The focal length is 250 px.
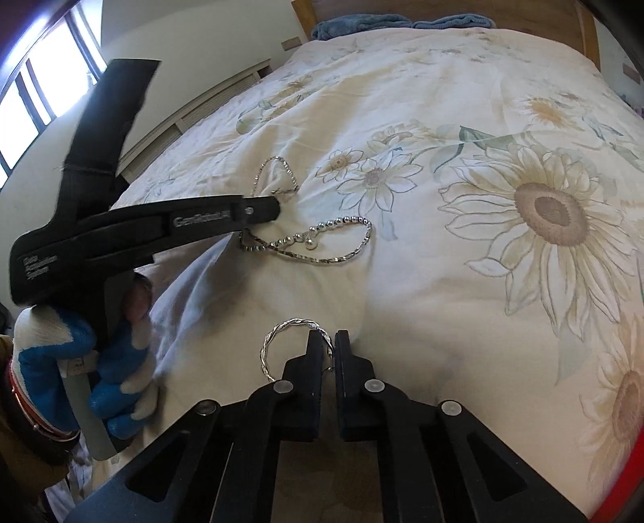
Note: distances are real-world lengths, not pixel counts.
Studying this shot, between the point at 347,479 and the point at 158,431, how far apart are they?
12.2cm

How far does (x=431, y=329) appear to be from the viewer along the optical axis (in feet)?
0.295

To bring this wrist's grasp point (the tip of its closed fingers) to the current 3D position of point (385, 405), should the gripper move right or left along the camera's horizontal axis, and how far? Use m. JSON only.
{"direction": "right", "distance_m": 0.017}

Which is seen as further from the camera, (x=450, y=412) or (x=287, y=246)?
(x=287, y=246)

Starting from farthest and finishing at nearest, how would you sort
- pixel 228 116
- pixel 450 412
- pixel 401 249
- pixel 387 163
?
pixel 228 116 > pixel 387 163 > pixel 401 249 > pixel 450 412

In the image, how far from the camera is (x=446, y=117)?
177 millimetres

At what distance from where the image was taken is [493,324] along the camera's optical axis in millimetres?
82

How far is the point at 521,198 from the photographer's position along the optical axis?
0.344 ft

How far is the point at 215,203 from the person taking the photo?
0.337 feet

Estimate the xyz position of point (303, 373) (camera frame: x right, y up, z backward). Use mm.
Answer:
(-9, -37, -89)

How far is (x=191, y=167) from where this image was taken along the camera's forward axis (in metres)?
0.300

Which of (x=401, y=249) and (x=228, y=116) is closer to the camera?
(x=401, y=249)

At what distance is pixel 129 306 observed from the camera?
0.094m

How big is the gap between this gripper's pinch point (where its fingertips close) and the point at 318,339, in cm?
2.3

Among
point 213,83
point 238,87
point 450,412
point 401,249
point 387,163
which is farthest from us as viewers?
point 238,87

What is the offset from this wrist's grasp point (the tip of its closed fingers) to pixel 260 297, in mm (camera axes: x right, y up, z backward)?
(-40, 23, -9)

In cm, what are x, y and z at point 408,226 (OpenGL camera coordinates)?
(4.1, 2.5, -12.1)

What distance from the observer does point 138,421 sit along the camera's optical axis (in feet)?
0.335

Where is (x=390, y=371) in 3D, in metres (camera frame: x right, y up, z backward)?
(0.025, -0.038, -0.091)

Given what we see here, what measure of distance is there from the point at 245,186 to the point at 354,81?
0.230 meters

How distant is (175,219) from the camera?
84mm

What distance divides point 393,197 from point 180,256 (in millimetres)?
174

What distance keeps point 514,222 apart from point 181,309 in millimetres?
215

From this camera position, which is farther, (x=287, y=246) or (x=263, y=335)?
(x=287, y=246)

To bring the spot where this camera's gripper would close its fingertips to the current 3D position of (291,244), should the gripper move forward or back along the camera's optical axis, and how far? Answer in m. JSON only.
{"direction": "forward", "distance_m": 0.024}

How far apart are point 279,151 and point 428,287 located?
0.186m
